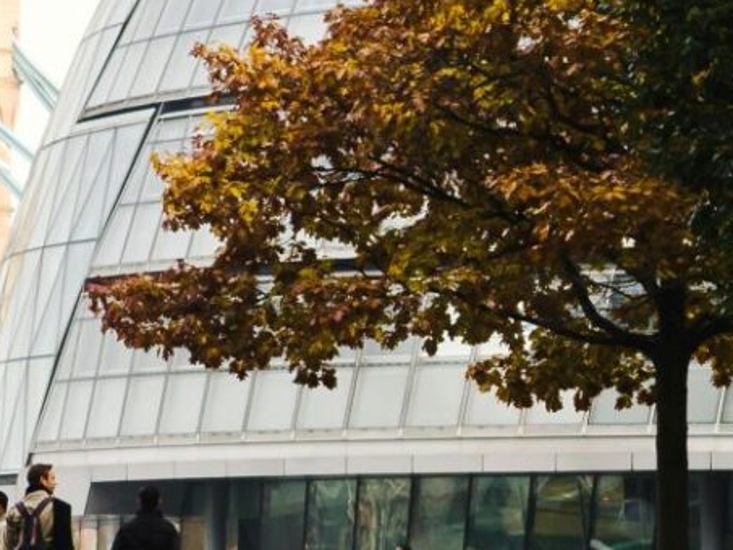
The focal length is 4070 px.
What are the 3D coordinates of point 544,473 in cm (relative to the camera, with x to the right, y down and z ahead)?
(270, 301, 6192)

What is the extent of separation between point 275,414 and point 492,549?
4.19 meters

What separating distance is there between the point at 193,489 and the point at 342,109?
33.3m

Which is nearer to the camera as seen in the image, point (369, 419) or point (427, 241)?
point (427, 241)

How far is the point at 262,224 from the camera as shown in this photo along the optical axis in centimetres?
3271

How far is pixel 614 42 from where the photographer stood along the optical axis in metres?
29.8

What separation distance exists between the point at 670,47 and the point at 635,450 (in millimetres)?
37886

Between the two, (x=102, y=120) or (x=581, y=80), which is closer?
(x=581, y=80)

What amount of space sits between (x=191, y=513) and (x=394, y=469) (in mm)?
3980

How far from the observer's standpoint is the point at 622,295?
35.6 metres

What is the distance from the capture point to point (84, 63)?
70533mm

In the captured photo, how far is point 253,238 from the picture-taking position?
3274 centimetres

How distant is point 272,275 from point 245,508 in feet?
101

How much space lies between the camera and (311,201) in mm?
32310

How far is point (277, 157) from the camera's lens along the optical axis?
32.1 meters

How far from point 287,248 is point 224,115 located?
1.85m

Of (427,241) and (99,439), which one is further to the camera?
(99,439)

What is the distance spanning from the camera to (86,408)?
6723cm

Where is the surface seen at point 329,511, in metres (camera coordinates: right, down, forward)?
(-0.58, 3.68, 63.25)

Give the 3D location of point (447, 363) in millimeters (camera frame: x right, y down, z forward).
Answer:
(1248, 1361, 62887)

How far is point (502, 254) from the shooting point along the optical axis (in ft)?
103
